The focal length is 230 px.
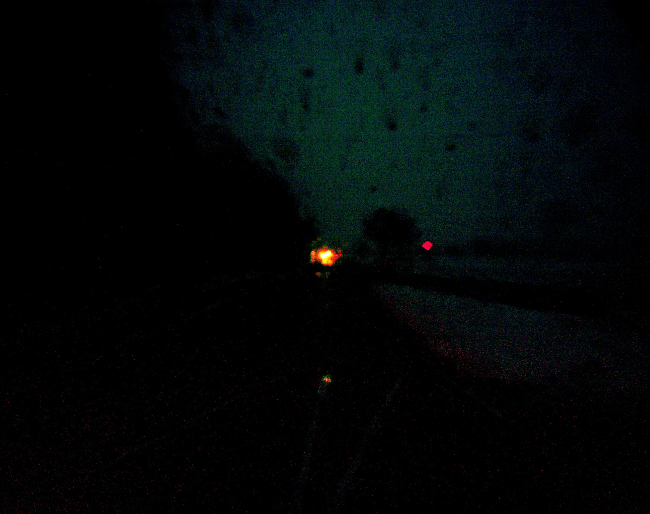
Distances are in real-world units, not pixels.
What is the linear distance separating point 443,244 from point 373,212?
22822 millimetres

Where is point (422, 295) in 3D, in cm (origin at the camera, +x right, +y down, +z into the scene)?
(352, 131, 835)

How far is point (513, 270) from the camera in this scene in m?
15.6

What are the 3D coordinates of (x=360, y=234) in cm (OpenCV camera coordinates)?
(672, -498, 4479)

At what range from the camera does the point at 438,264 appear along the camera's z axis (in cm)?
2249

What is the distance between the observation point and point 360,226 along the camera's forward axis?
4637 cm

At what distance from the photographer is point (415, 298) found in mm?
7835

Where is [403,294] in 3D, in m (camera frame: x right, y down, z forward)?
(2.95, 1.32, 8.68)

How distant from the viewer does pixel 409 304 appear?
6.97 metres

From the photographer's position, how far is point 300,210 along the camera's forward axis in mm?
47553

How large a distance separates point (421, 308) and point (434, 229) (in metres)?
14.3

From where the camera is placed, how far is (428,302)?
7045 mm

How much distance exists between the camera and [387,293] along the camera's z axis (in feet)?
29.6

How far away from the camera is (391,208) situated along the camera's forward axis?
33959 mm
